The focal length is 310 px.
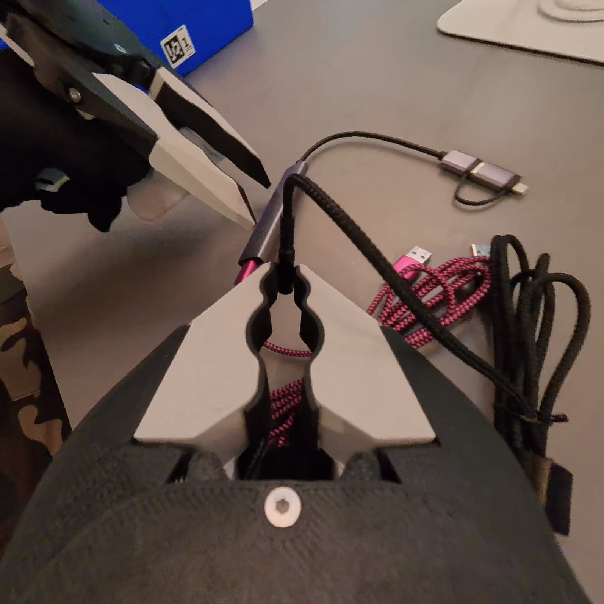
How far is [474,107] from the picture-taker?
0.259 metres

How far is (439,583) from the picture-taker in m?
0.044

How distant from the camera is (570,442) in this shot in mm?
143

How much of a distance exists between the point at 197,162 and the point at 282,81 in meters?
0.255

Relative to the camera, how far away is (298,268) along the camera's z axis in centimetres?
12.8

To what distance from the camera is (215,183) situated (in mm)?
165

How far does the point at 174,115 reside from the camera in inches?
7.82

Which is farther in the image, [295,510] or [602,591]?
[602,591]

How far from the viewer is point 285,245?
13.1 cm

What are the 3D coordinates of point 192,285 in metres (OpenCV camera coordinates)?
(-0.084, -0.012, 0.225)

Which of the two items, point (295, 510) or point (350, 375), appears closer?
point (295, 510)

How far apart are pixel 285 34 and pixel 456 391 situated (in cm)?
49.6

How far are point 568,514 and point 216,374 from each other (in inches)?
5.81

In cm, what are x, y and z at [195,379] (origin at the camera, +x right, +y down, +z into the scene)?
(-2.7, 2.0, 7.6)

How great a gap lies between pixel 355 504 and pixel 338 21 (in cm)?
51.1

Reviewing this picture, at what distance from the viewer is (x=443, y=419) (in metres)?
0.070

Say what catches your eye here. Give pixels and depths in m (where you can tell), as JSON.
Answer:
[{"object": "black braided cable", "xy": [356, 243]}, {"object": "pale rounded mat", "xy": [506, 31], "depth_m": 0.295}, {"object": "pink metal plug", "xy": [247, 271]}]
